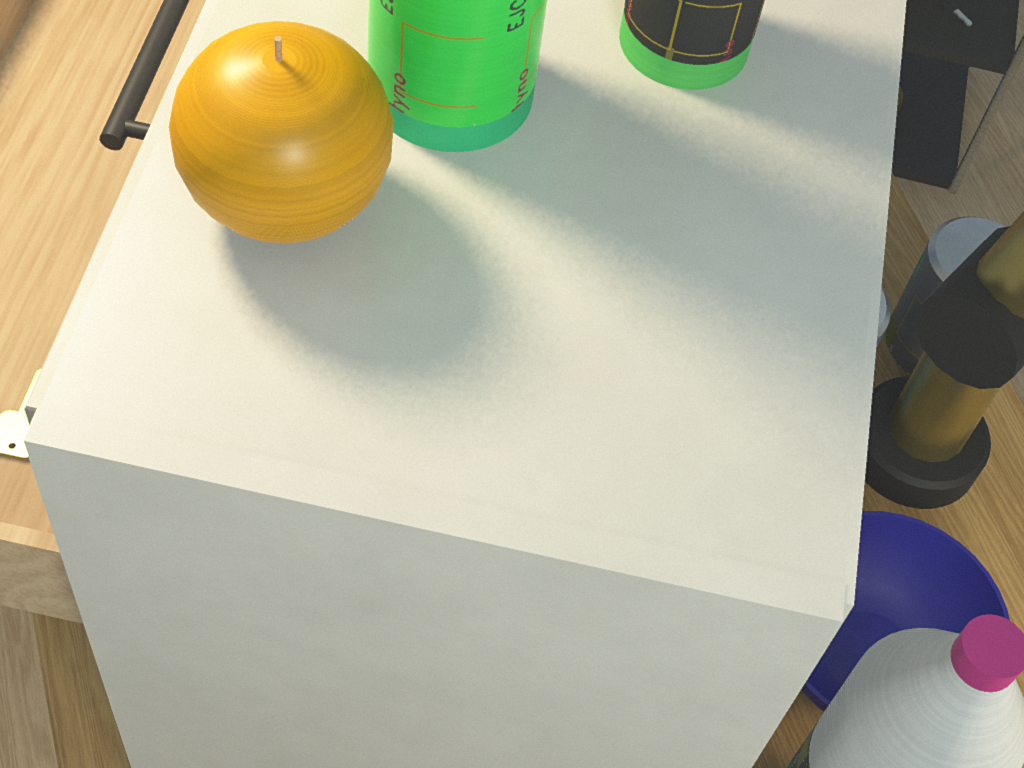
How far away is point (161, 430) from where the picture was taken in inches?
21.97

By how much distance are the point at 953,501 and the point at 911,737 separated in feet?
1.284

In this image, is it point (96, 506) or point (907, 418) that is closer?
point (96, 506)

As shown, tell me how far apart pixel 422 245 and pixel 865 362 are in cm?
17.6

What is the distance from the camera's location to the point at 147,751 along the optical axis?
0.802m

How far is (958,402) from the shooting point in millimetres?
1006

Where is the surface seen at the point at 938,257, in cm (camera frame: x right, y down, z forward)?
(28.9, -8.6, 106.8)

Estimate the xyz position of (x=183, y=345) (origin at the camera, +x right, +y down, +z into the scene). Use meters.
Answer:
(-0.120, -0.014, 0.578)

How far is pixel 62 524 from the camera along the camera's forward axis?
1.970 feet

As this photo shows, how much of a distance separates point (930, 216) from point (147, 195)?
1.854 metres

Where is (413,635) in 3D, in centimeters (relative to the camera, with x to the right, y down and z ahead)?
(-3.9, 9.9, 62.0)

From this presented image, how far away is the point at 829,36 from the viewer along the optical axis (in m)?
0.697

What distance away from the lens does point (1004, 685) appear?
0.689 meters

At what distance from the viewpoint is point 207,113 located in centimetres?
55.4

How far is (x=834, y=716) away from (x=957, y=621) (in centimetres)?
27.2

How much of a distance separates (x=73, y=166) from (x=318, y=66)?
37.6 centimetres

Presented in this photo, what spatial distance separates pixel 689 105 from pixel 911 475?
473 millimetres

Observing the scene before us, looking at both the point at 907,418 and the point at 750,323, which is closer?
the point at 750,323

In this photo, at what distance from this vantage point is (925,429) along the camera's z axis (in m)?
1.040

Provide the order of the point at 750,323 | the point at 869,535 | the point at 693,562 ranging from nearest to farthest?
1. the point at 693,562
2. the point at 750,323
3. the point at 869,535

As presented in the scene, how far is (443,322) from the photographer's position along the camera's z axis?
594mm

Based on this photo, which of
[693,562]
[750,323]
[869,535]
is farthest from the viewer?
[869,535]
